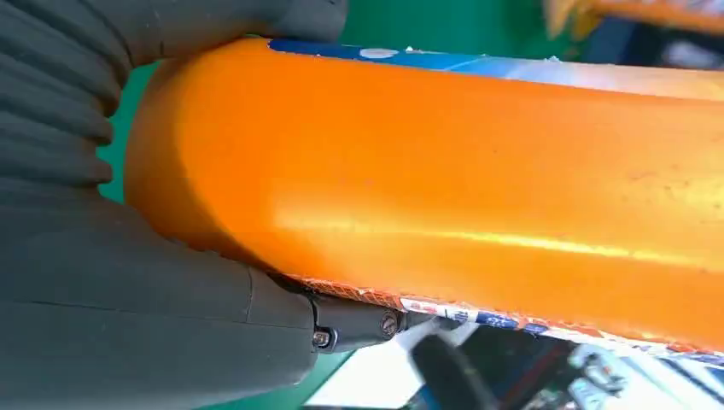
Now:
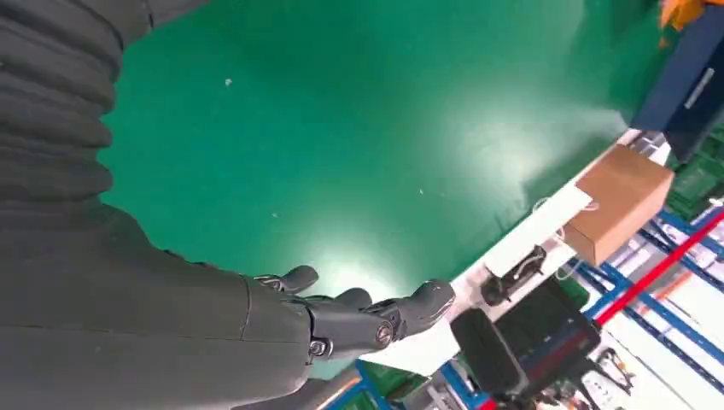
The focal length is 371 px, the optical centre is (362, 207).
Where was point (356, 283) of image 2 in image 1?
hidden
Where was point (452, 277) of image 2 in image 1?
hidden
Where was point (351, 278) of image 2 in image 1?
hidden
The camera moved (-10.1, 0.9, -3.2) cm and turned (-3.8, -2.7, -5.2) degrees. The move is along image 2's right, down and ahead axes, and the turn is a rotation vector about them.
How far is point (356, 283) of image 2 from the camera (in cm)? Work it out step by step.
Match in image 1: hidden, so can't triangulate
Estimated depth ≈ 58.9 cm
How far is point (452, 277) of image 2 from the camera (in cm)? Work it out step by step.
Match in image 1: hidden, so can't triangulate
Estimated depth ≈ 77.7 cm
